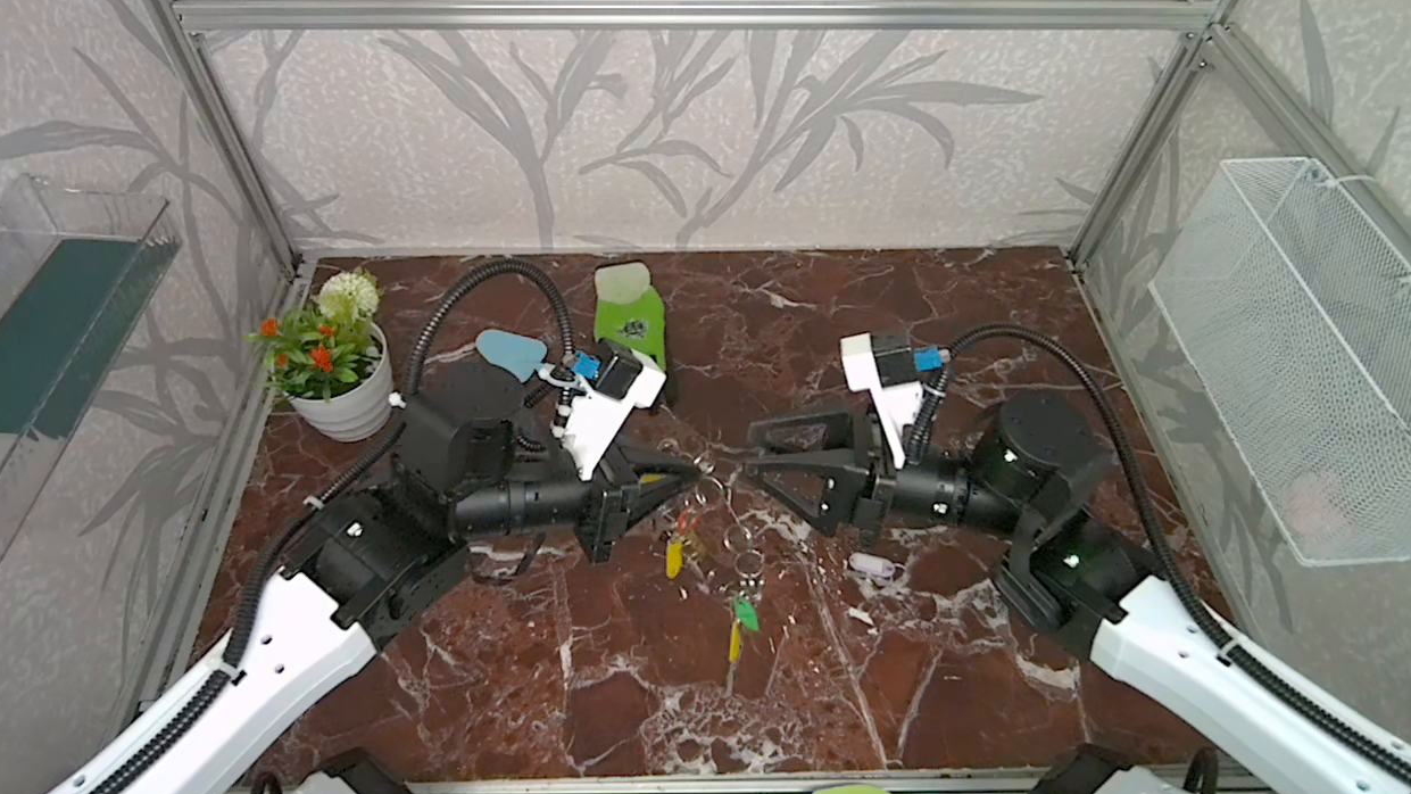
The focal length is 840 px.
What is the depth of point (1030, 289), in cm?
119.6
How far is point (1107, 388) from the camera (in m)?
1.084
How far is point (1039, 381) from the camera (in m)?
1.091
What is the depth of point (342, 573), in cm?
48.6
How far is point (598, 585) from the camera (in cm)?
91.4
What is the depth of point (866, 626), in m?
0.886
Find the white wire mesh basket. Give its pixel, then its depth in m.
(1361, 418), 0.646 m
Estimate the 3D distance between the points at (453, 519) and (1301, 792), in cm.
49.8
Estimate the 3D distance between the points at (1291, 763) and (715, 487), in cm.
37.1
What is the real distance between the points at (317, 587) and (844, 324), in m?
0.836
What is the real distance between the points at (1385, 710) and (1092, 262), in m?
0.654
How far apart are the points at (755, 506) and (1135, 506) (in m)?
0.474
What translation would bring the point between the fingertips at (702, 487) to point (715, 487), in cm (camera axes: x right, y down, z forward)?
1.1, 0.2, 0.9
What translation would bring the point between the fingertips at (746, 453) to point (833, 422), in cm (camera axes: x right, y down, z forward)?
6.6, -2.2, 0.5
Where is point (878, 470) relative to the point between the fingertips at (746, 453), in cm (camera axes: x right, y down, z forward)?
8.7, 0.6, -4.2
